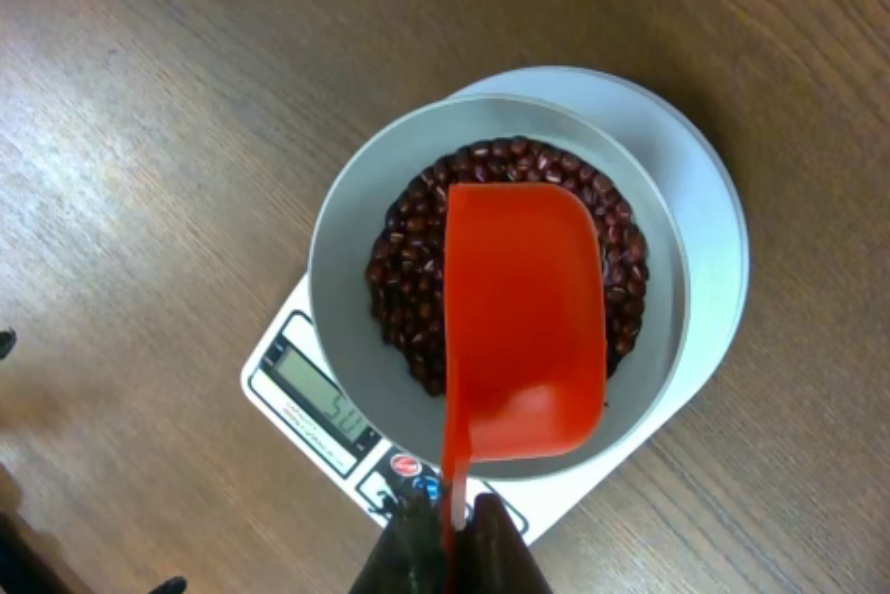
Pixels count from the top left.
The white bowl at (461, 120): how far in front of the fingers, along the direction the hand points? Round it. Answer in a sentence.
Answer: That'd be 5 inches.
Say the move that gets the fingers lined up with the orange scoop at (521, 287). Round it. Answer in a sentence.
Answer: Move 0 inches right and 1 inch up.
If I wanted my jaws lined up with the scale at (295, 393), how far would I slide sideways? Round it. Tell me briefly.
Answer: Just about 3 inches left.
please estimate depth for the scale
Round it. Tell me briefly.
Answer: Somewhere near 12 inches.
Does the extended centerline of the gripper come within 2 inches of the white bowl?
Answer: Yep.
